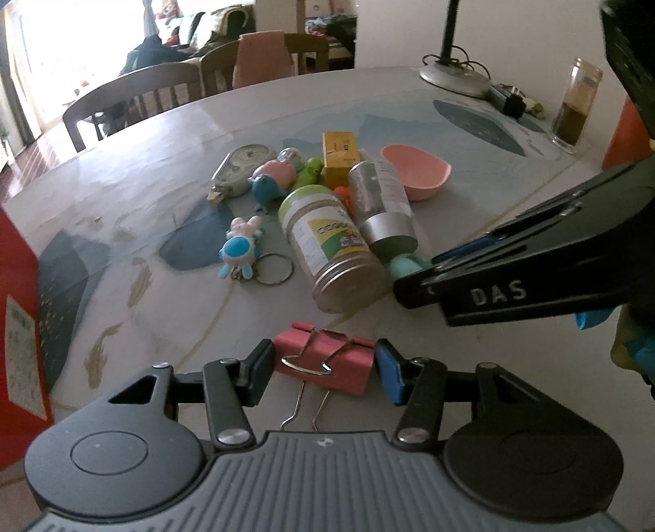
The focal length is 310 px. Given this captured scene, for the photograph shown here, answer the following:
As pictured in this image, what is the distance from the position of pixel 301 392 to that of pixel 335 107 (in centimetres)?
39.1

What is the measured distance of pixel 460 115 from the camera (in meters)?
0.41

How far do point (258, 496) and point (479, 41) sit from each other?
99.4 cm

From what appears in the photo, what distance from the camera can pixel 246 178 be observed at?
0.26m

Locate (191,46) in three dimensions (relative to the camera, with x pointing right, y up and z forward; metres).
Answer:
(-1.044, 1.792, 1.760)

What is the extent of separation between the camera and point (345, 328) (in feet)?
0.62

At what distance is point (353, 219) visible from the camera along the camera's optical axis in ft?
0.70

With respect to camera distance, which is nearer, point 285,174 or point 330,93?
point 285,174

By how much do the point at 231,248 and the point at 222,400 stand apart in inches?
5.58

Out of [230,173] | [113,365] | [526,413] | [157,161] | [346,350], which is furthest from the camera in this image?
[157,161]

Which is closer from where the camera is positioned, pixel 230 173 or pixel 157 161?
pixel 230 173

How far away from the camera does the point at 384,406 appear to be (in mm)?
159

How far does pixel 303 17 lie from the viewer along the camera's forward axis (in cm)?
154.1

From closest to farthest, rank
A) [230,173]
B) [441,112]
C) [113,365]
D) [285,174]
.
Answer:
1. [113,365]
2. [285,174]
3. [230,173]
4. [441,112]

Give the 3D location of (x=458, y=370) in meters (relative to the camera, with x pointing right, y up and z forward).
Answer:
(0.083, -0.059, 0.171)

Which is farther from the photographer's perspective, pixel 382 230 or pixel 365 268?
pixel 382 230

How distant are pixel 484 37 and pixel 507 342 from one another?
86.7cm

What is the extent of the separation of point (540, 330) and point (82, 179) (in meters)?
0.53

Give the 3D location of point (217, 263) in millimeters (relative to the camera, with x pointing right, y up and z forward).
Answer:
(-79, 8, 220)

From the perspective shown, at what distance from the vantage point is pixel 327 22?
8.340 ft

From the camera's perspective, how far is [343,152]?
259 millimetres

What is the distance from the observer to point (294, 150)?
263mm

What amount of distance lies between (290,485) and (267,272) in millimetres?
174
